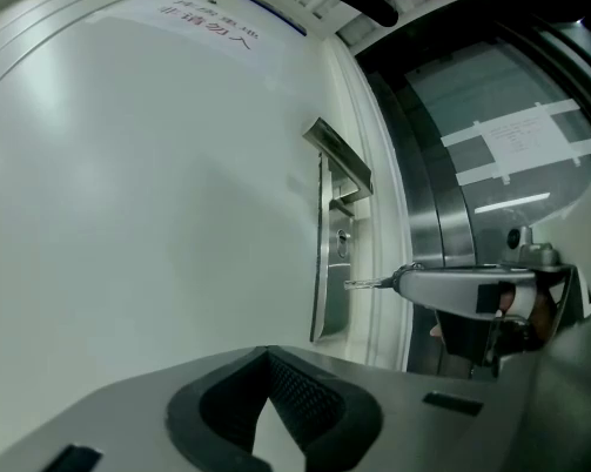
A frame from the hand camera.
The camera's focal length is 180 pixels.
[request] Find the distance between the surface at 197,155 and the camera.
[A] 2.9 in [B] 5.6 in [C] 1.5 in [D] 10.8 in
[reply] B
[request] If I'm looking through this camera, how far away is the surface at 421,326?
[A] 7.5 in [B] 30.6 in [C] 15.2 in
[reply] C
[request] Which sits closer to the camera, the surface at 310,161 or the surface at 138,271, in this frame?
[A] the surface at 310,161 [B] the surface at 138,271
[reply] B
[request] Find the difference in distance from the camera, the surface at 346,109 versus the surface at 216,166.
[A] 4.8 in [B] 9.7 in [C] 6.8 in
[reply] B
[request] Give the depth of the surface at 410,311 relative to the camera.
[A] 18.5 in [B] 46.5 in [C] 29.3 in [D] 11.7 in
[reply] D
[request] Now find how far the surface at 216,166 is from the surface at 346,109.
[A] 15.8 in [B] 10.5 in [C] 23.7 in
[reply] A
